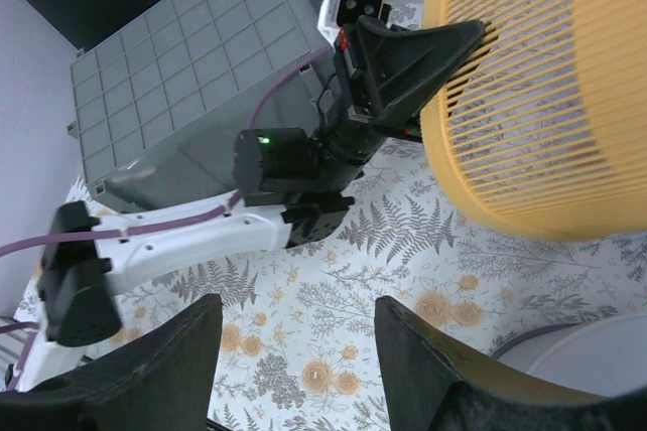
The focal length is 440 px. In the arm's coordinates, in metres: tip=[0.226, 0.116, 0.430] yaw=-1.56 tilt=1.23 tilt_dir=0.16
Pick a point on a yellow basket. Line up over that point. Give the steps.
Yellow basket: pixel (572, 121)
Going straight down, the gripper lands at: (434, 366)
Error right in the image ~ 0.120 m
Error up in the image ~ 0.114 m
Image right, in the arm's axes = (cos(yaw), sin(yaw)) = (cos(-1.56), sin(-1.56)) = (0.011, -1.000)
Image up, in the arm's axes = (-sin(yaw), cos(yaw)) = (1.000, 0.011)
Move = error right * image right + error up * image up = 0.120 * (0.011, -1.000) + 0.114 * (1.000, 0.011) = (0.115, -0.119) m
New position = tip + move = (0.226, 0.116) + (0.115, -0.119) = (0.341, -0.003) m
Distance to move = sqrt(0.115**2 + (-0.119)**2) = 0.165 m
Lined up before the move (within 0.02 m)? 0.165 >= 0.02, so no
